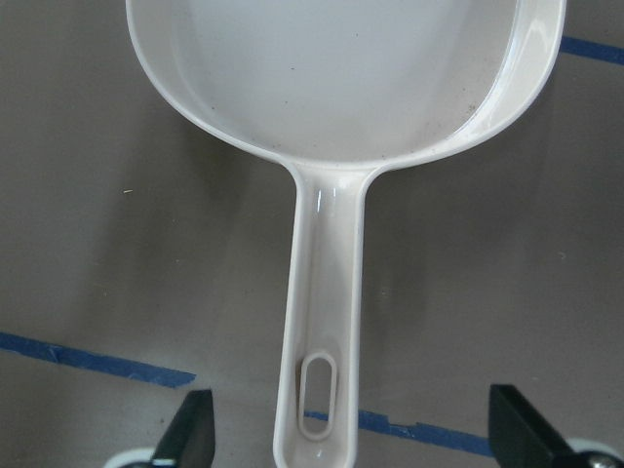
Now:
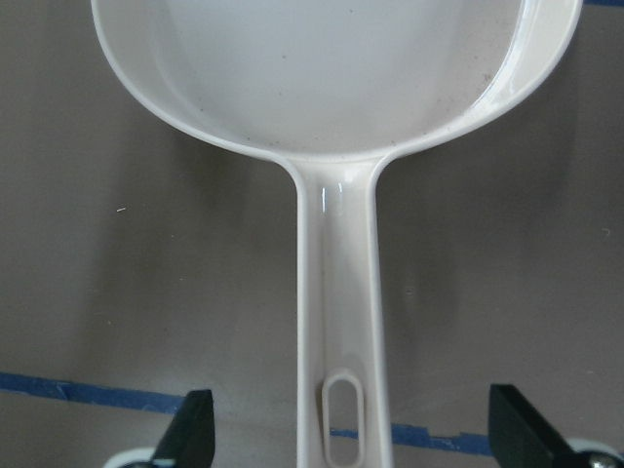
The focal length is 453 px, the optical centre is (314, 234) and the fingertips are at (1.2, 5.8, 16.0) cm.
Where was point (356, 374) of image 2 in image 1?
[333, 355]
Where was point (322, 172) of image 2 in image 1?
[318, 176]
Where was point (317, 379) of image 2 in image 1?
[298, 356]
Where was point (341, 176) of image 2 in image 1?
[336, 182]
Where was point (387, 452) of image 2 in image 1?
[353, 425]
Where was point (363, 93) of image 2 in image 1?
[361, 109]
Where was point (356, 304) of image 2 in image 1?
[340, 294]
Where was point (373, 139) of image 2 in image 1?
[366, 152]
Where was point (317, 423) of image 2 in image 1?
[295, 395]
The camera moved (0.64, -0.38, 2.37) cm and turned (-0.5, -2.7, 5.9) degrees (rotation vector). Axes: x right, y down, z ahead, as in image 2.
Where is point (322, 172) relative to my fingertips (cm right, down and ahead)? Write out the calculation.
In image 1: (318, 176)
Lens distortion: small, but the shift is too small to rely on once the turn is undone
Depth ≈ 17.1 cm
Right of the camera = (x − centre x) × depth ÷ focal length = (322 − 314) × 17.1 ÷ 453 = 0.3 cm
Down from the camera = (y − centre y) × depth ÷ focal length = (172 − 234) × 17.1 ÷ 453 = -2.3 cm
Offset = (right, down, depth) − fingertips = (0.3, -2.3, 17.1) − (1.2, 5.8, 16.0) = (-0.9, -8.1, 1.1) cm
Is that point where the fingertips would close? no
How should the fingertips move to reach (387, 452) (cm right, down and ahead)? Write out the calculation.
In image 1: (353, 425)
Lens distortion: small
With the camera's turn undone = (353, 425) rotated by (0.5, 2.7, -5.9) degrees = (394, 415)
Shift in y = 415 − 452 = -37 px
Pixels from centre = 415 − 234 = 181 px
Depth = (focal length × move down − pixels from centre × move ahead) ÷ shift = (453 × (-0.38) − 181 × 2.37) ÷ (-37) = (-172.14 − 428.97) ÷ (-37) = -601.11 ÷ (-37) = 16.2 cm
Right of the camera = (x − centre x) × depth ÷ focal length = (387 − 314) × 16.2 ÷ 453 = 2.6 cm
Down from the camera = (y − centre y) × depth ÷ focal length = (452 − 234) × 16.2 ÷ 453 = 7.8 cm
Offset = (right, down, depth) − fingertips = (2.6, 7.8, 16.2) − (1.2, 5.8, 16.0) = (1.4, 2.0, 0.2) cm
Is that point where the fingertips would close? no
